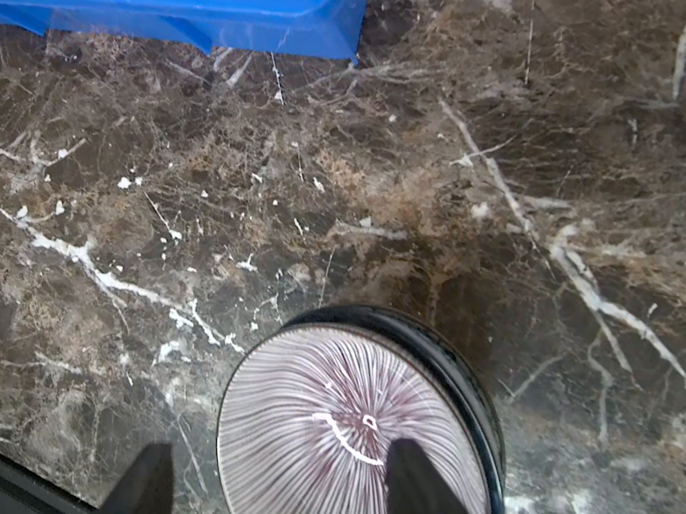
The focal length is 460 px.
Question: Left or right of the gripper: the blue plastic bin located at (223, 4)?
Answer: Going by the photo, left.

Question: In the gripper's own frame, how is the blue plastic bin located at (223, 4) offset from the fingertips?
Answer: The gripper should go 0.9 in to the left, 2.7 in up and 6.0 in forward.

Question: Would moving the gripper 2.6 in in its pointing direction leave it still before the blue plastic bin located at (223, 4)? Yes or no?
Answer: Yes.

